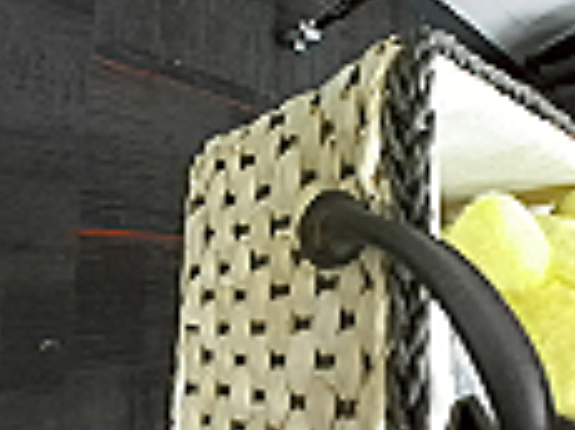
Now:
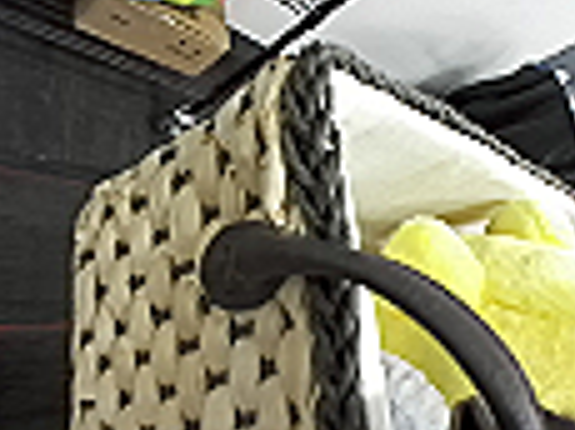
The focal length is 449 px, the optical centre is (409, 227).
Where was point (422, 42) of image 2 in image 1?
out of view
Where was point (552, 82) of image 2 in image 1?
out of view
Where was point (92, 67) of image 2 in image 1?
out of view
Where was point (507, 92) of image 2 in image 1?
out of view
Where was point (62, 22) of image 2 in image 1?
out of view
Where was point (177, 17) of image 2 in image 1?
out of view
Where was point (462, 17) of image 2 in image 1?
out of view
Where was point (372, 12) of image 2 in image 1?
out of view
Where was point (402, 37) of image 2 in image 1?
out of view
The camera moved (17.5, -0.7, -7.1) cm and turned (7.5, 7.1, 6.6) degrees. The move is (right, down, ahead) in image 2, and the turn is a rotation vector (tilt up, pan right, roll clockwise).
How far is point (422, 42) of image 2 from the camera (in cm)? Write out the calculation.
In image 1: out of view, so can't triangulate
Depth by eye ≈ 174.1 cm
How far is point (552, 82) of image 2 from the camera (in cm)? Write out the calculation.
In image 1: out of view, so can't triangulate
Depth by eye ≈ 158.2 cm
